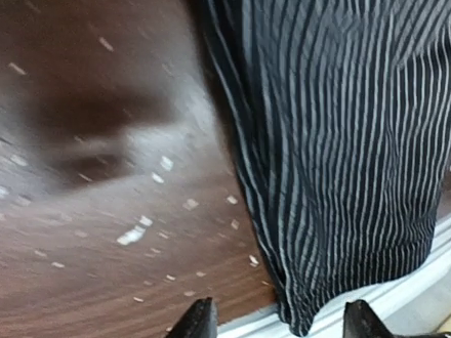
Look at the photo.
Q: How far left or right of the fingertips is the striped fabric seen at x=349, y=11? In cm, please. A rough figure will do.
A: The left/right displacement of the striped fabric seen at x=349, y=11 relative to the tool tip is 3 cm right.
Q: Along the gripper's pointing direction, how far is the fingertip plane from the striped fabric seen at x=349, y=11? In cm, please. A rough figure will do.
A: The gripper's remaining advance to be level with the striped fabric seen at x=349, y=11 is 8 cm.
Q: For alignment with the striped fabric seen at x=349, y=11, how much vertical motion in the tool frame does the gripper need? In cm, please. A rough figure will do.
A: For the arm to point straight at the striped fabric seen at x=349, y=11, its up/down shift in the gripper's own frame is 8 cm up.
